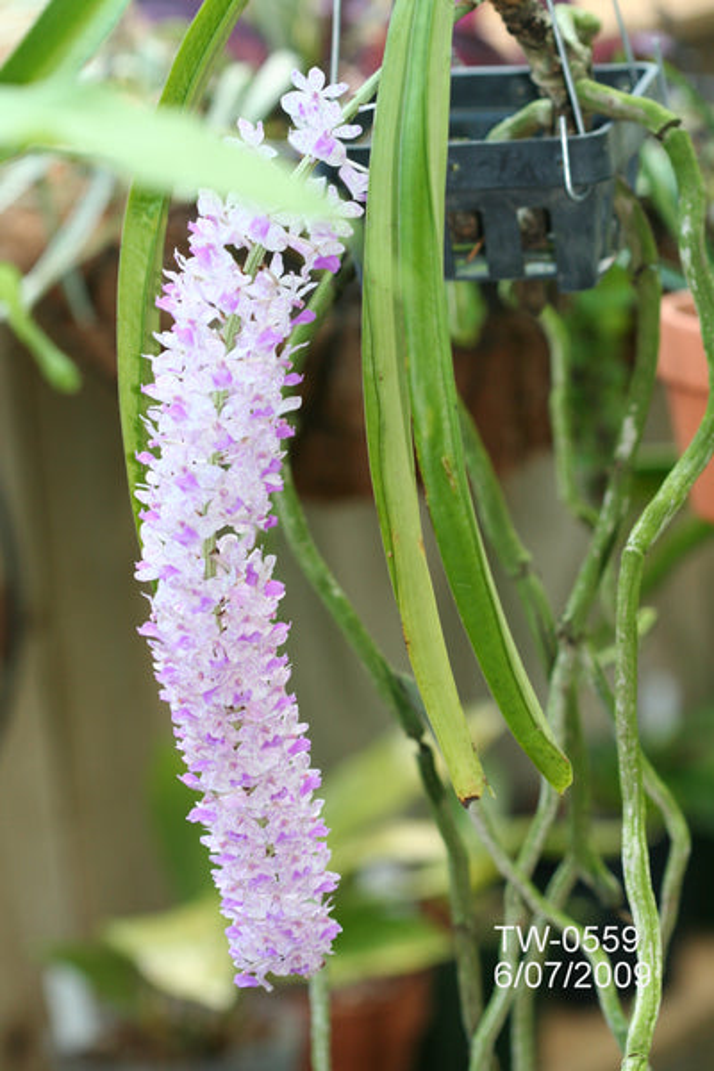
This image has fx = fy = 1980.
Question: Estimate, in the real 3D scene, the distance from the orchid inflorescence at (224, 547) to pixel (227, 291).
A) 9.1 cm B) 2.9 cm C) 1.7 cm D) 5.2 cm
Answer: A

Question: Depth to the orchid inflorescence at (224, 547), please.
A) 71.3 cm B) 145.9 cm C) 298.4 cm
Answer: A

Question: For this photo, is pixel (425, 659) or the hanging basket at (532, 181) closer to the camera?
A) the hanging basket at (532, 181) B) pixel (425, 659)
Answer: B

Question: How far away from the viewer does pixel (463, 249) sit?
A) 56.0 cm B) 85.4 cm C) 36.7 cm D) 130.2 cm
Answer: B

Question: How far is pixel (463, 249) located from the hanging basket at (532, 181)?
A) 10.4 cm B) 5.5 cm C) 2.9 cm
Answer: B

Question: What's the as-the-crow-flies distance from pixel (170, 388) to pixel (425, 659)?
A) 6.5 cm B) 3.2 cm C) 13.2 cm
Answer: C

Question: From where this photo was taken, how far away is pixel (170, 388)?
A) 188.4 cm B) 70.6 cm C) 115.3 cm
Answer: B

